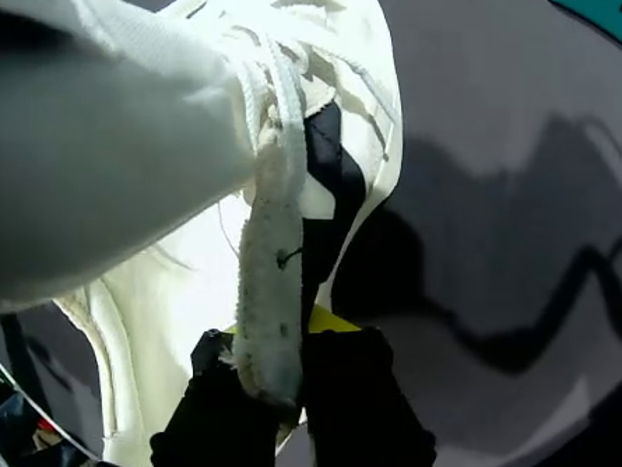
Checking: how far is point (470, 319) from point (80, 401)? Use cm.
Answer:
40.0 centimeters
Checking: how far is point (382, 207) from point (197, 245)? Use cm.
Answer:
12.0 centimeters
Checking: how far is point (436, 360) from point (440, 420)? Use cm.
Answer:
5.7 centimeters
